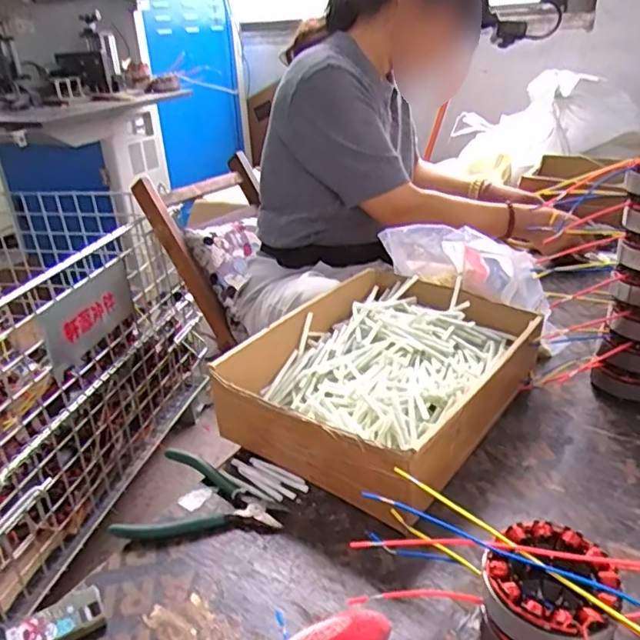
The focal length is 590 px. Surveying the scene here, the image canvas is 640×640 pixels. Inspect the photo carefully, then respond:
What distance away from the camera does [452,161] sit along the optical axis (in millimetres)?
1578

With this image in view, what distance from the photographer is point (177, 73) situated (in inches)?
69.88

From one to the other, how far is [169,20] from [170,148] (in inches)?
15.28

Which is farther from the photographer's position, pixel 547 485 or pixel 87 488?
pixel 87 488

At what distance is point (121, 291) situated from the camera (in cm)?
115.5

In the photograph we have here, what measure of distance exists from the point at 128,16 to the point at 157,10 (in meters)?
0.141

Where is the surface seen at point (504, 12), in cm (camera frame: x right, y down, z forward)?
(55.6, -92.8, 177.2)

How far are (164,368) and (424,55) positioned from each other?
2.805 ft

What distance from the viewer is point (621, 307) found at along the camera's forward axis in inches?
25.21

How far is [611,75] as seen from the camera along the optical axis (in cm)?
176.0

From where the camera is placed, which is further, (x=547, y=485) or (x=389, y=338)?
(x=389, y=338)

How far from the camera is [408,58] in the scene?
1.020 metres

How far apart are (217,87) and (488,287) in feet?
5.037

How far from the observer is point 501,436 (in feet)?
2.056

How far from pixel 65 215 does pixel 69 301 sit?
19.77 inches

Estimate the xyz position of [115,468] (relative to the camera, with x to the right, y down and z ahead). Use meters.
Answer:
(-0.426, 0.309, 1.219)

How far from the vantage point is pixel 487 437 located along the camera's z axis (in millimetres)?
626

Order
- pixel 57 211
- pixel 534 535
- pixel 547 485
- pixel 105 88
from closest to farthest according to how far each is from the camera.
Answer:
pixel 534 535 < pixel 547 485 < pixel 57 211 < pixel 105 88

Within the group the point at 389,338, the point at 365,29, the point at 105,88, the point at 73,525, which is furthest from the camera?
the point at 105,88

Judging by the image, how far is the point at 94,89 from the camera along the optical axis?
1631 millimetres

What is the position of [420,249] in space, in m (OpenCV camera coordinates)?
(0.130, -0.091, 0.762)

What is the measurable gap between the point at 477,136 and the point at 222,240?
772mm

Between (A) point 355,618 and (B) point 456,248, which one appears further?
(B) point 456,248
